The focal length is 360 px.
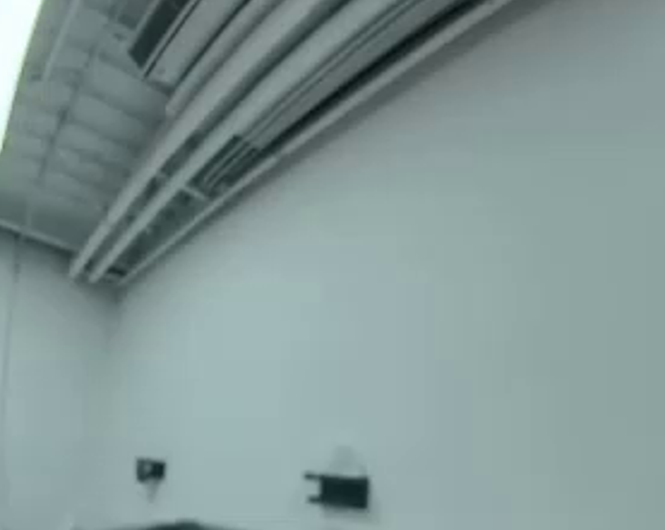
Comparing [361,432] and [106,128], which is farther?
[106,128]

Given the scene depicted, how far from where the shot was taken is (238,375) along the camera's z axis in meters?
1.466

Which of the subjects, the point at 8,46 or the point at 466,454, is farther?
the point at 8,46

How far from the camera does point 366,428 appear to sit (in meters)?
1.042

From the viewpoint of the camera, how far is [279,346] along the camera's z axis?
4.585 ft

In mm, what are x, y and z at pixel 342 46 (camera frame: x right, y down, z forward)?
(92, -907, 1530)

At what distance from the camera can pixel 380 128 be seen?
5.054 ft

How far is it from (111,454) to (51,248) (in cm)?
192.4

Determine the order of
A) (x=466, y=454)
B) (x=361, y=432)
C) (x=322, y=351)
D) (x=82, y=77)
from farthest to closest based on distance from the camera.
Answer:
(x=82, y=77), (x=322, y=351), (x=361, y=432), (x=466, y=454)

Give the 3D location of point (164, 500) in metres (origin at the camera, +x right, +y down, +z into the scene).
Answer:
(-0.753, 1.164, 1.400)

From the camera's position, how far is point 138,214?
213.0cm

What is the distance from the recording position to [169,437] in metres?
1.582

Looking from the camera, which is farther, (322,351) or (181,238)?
(181,238)

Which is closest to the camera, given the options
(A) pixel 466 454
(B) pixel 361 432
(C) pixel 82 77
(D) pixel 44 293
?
(A) pixel 466 454

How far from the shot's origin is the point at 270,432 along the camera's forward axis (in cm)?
123.7

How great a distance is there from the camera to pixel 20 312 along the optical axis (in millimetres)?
2080

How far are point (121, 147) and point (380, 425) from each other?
2.174m

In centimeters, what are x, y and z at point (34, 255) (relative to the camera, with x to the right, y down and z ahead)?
(-244.0, -20.8, 237.9)

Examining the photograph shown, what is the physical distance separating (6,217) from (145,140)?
54.43 inches

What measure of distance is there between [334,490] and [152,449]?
4.051 feet

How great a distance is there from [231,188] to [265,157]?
25.9cm

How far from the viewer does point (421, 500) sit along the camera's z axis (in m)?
0.855

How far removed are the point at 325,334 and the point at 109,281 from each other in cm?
249.7
